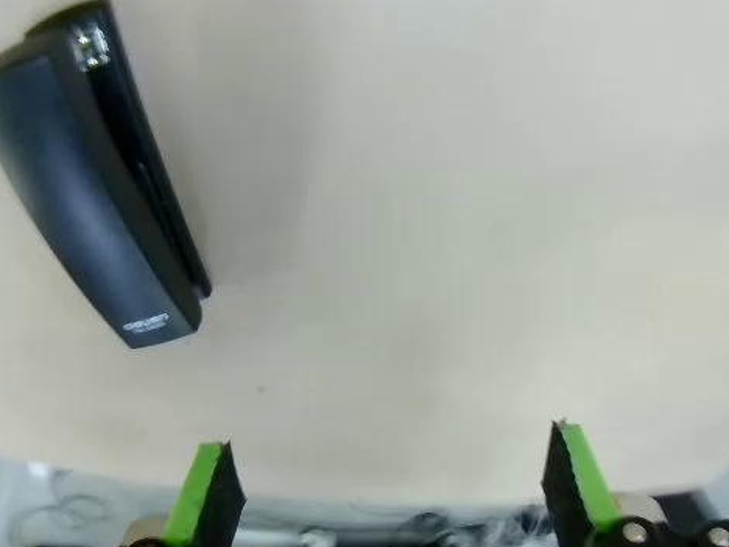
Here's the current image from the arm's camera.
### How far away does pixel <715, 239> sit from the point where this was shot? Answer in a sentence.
Pixel <715, 239> is at a depth of 25.3 centimeters.

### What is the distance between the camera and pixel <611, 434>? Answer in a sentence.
Pixel <611, 434> appears at a camera distance of 31.3 centimeters.

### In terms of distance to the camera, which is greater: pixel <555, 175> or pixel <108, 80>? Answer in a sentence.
Of pixel <555, 175> and pixel <108, 80>, the one farther from the camera is pixel <555, 175>.

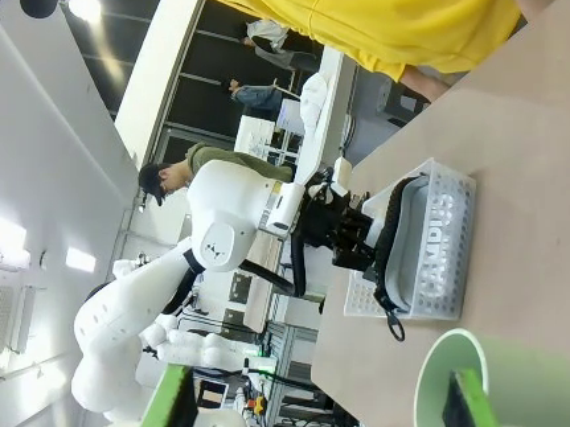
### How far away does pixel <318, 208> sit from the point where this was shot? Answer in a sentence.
Pixel <318, 208> is at a depth of 72.0 centimeters.

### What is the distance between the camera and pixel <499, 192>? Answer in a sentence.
Pixel <499, 192> appears at a camera distance of 54.8 centimeters.

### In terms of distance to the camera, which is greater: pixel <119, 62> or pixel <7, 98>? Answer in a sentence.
Of pixel <119, 62> and pixel <7, 98>, the one farther from the camera is pixel <119, 62>.

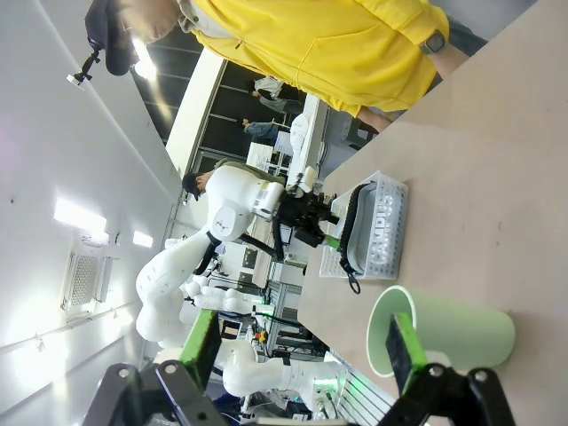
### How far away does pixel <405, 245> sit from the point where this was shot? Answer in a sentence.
Pixel <405, 245> is at a depth of 57.9 centimeters.

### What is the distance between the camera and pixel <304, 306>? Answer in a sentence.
Pixel <304, 306> appears at a camera distance of 116.6 centimeters.

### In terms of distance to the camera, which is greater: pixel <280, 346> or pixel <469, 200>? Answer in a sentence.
Of pixel <280, 346> and pixel <469, 200>, the one farther from the camera is pixel <280, 346>.

